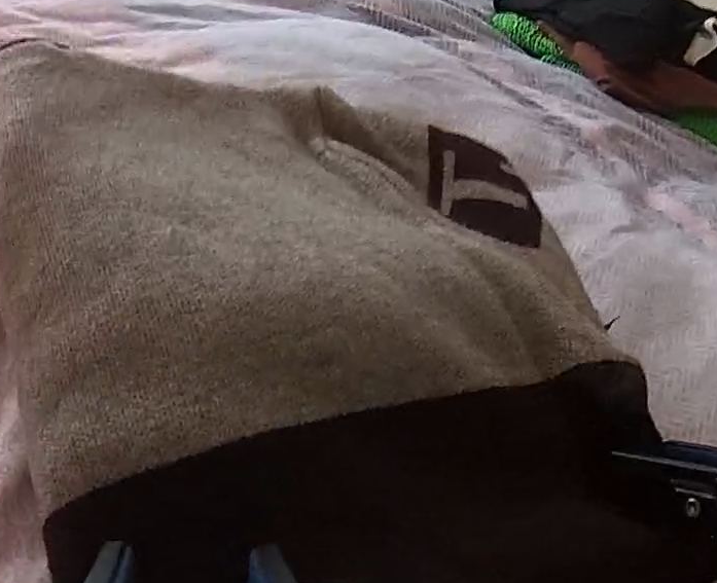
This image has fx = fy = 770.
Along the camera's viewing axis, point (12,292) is 9 inches out.
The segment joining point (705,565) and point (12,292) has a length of 9 inches.
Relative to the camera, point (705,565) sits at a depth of 8 inches.
